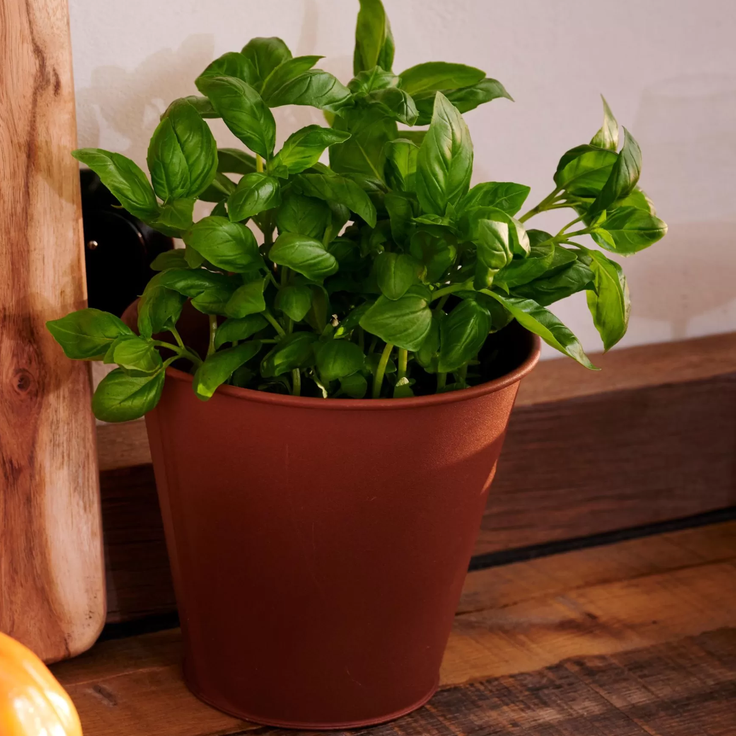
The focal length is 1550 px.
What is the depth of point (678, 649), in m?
0.68
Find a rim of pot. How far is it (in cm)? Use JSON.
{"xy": [377, 402], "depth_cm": 55.0}
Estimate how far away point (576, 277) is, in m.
0.56
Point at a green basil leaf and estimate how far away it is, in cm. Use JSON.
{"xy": [443, 159], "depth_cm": 53.2}
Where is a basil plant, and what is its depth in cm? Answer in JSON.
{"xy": [351, 233], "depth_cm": 59.3}
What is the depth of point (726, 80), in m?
0.80
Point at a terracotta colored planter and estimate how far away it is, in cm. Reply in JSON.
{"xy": [324, 541], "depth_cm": 57.3}
